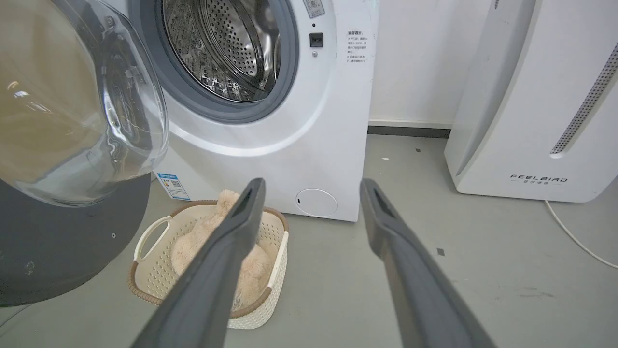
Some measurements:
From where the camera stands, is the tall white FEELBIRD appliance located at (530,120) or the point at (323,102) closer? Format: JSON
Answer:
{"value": "point at (323,102)"}
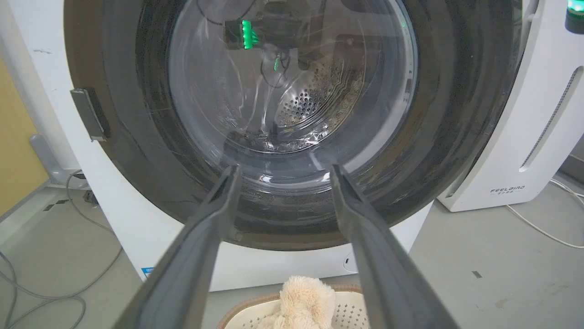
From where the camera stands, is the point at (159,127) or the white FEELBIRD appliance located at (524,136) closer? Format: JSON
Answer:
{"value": "point at (159,127)"}
